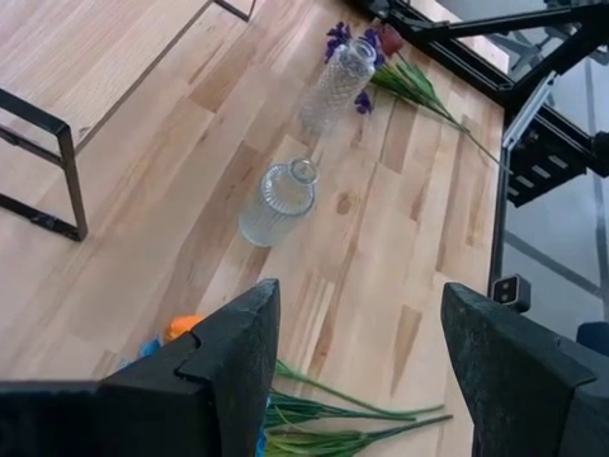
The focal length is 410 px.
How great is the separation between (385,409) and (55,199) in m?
0.41

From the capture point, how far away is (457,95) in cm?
74.0

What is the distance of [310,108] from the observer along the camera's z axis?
558 millimetres

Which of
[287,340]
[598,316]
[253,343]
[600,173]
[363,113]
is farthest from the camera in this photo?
[598,316]

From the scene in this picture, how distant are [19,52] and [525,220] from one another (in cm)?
213.9

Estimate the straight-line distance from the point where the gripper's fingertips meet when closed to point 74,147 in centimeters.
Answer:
24.5

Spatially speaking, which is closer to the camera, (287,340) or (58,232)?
(58,232)

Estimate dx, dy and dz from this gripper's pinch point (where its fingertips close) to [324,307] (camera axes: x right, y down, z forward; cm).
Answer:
(0.6, 7.1, 36.5)

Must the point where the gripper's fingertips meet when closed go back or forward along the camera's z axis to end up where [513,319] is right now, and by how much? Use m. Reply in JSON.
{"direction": "back", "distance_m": 0.030}

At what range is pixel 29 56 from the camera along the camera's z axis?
0.968ft

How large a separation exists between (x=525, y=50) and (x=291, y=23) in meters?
2.01

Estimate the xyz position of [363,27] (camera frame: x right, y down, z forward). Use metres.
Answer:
(0.103, -0.349, 0.707)

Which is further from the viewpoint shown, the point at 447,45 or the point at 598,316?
the point at 598,316

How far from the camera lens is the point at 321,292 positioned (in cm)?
48.1

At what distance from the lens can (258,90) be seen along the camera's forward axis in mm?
561

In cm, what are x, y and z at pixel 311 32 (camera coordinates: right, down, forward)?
(1.2, -31.0, 65.0)

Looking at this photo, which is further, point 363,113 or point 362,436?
point 363,113

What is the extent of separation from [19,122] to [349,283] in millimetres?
356

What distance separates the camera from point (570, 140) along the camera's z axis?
0.80 metres

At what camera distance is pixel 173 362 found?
0.216ft

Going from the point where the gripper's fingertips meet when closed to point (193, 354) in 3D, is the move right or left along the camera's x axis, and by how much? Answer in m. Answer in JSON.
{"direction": "left", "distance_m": 0.035}

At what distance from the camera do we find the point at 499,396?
0.246 feet

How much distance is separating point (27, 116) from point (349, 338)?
364 millimetres

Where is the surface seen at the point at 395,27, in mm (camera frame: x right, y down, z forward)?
(164, -363, 731)

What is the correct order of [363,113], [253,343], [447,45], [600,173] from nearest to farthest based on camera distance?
1. [253,343]
2. [363,113]
3. [447,45]
4. [600,173]

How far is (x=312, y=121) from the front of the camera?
56.0 centimetres

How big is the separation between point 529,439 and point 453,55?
32.09 inches
